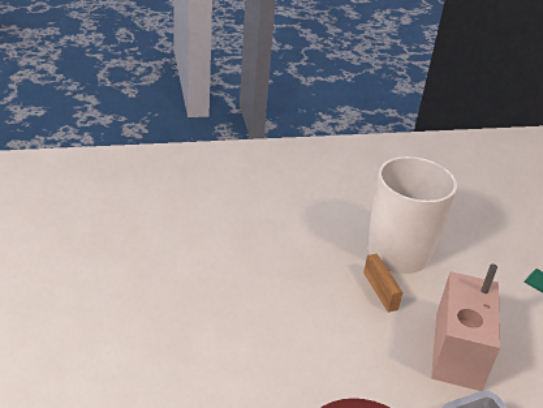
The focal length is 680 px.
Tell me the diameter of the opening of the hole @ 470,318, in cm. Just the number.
2.4

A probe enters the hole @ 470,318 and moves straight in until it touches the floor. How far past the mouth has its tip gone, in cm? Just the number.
1.5

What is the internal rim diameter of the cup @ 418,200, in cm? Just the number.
7.8

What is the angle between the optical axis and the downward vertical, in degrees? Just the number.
52

